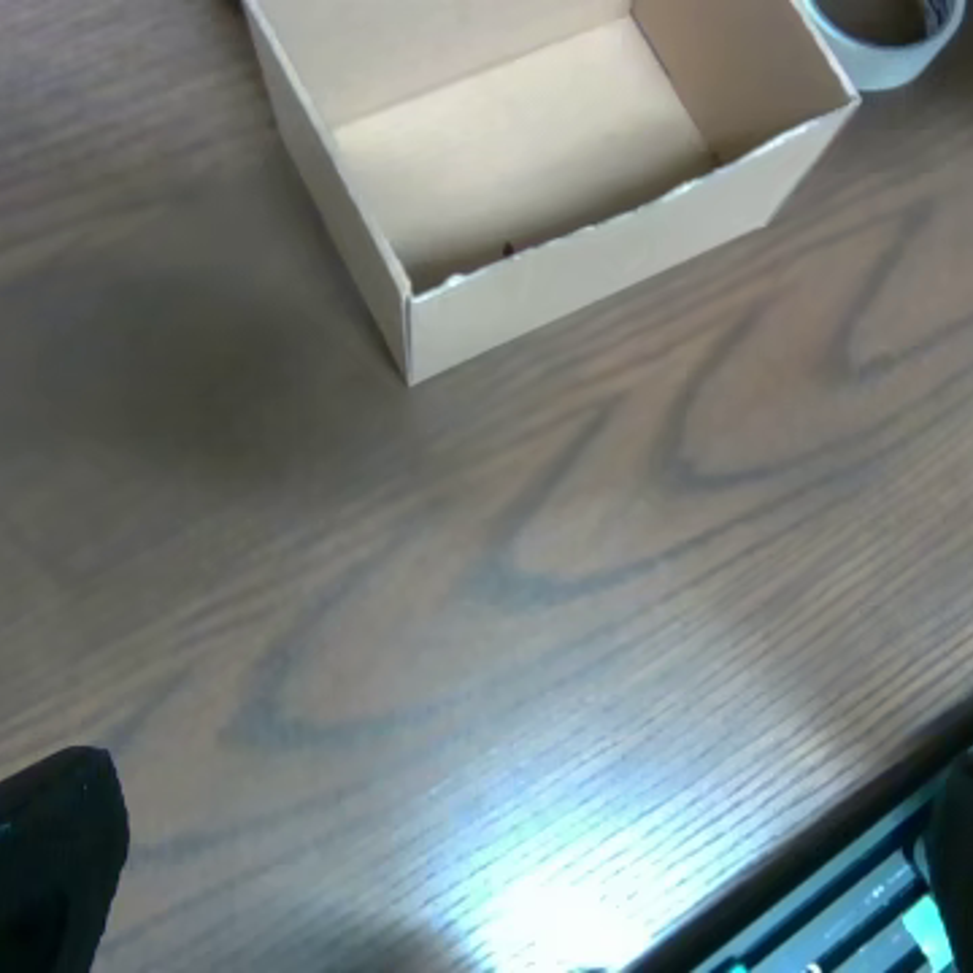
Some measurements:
State whether the tape roll at (882, 66) appears to the right or left of the fingertips in the image. right
Seen from the wrist camera, is moving the box at (541, 144) toward the tape roll at (882, 66) a move to the right or to the left? right
Does a 20 cm forward stroke of the gripper leave the fingertips short of the box at (541, 144)? Return a boolean. true
